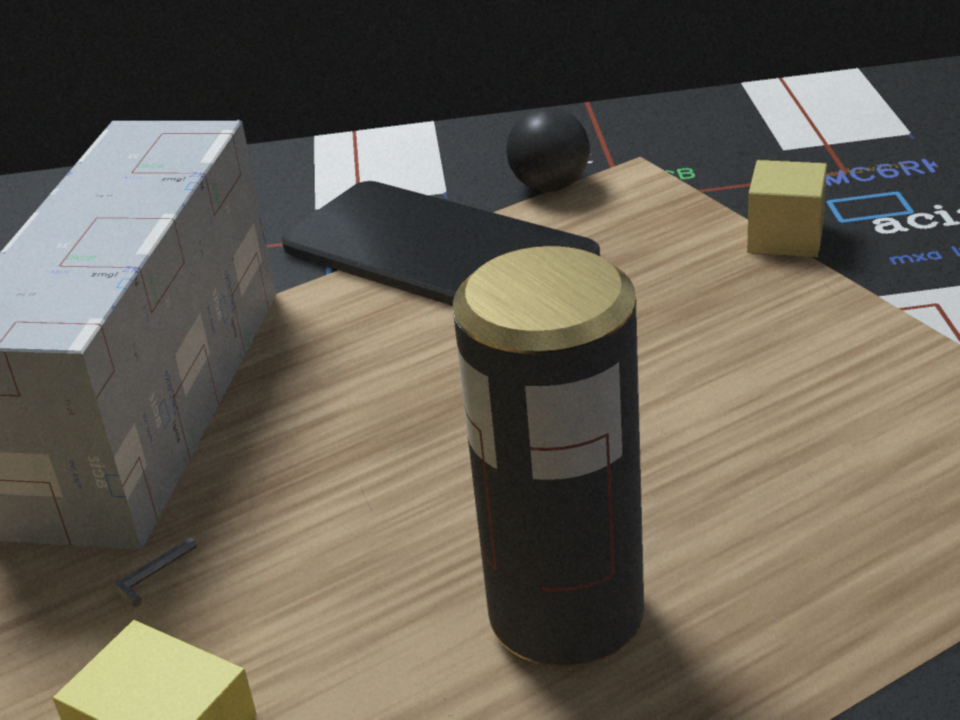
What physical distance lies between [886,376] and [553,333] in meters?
0.240

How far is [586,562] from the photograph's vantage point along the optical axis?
434 millimetres

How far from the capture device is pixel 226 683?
44.2 cm

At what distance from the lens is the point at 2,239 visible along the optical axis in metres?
0.741

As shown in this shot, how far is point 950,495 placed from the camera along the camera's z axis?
0.516 meters

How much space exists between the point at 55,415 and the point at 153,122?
178 millimetres

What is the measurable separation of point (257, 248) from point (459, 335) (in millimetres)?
259

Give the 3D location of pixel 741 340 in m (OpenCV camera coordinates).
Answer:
(0.113, -0.008, 0.608)

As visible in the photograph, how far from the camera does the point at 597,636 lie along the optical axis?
0.454m

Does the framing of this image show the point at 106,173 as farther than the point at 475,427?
Yes

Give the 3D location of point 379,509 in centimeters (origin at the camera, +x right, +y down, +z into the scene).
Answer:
(-3.8, 5.7, 53.7)

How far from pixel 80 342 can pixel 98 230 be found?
0.258 ft

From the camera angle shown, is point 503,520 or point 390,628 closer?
point 503,520

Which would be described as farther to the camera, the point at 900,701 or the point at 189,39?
the point at 189,39

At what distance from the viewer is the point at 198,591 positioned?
509 millimetres

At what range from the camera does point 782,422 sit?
0.559 metres

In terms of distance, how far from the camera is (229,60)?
0.971 meters

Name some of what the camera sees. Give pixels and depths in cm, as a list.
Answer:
- block (786, 208): 64.5 cm
- can (555, 450): 40.7 cm
